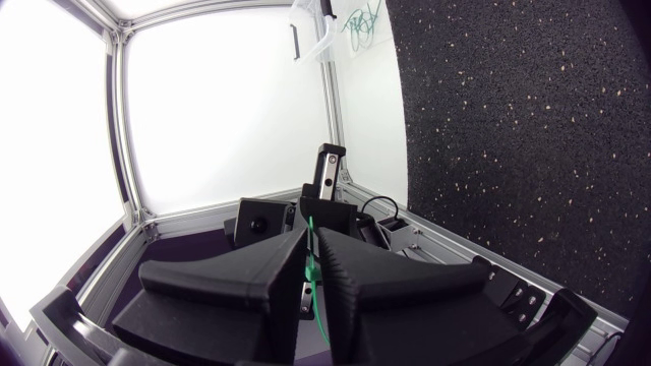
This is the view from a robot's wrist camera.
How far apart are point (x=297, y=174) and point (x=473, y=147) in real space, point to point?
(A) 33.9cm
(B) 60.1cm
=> (B) 60.1cm
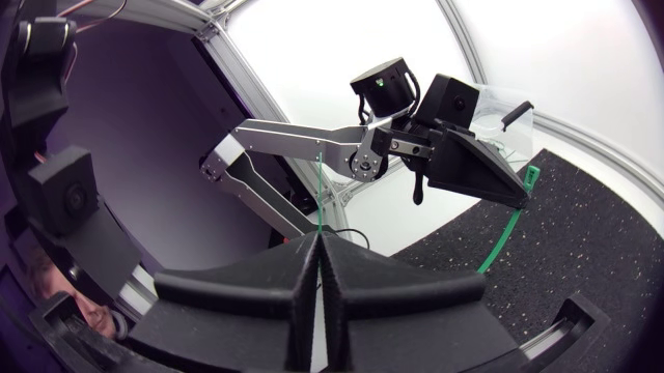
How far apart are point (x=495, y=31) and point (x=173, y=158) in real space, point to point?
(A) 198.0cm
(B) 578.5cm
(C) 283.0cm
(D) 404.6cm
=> (A) 198.0cm
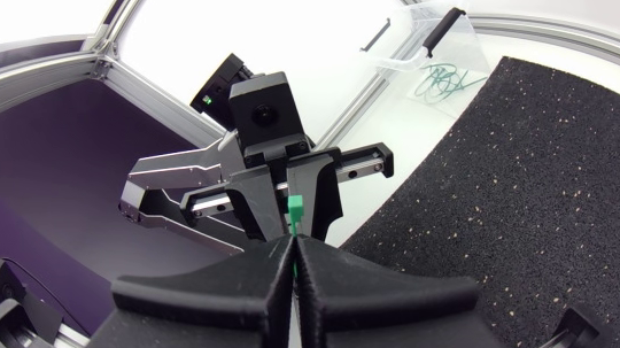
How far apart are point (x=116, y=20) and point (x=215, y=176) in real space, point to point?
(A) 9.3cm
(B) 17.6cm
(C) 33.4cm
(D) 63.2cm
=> (D) 63.2cm
